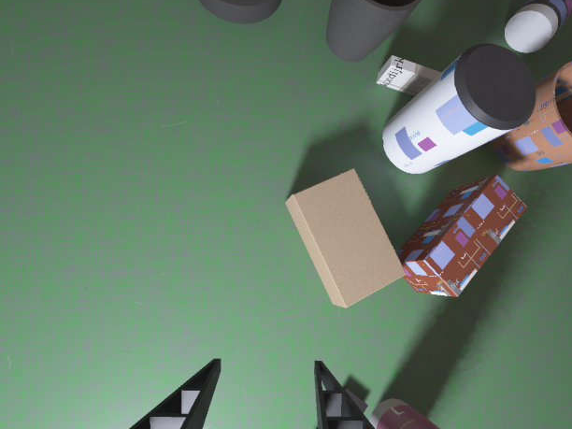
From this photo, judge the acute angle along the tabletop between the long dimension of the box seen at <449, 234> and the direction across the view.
around 44°
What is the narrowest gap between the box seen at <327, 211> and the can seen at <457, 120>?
around 2 inches
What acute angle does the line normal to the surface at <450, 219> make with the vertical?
around 90°
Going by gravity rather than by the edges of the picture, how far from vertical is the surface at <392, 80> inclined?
around 0°
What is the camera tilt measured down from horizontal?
around 77°
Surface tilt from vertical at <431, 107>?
around 0°
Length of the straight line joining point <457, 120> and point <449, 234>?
around 4 inches
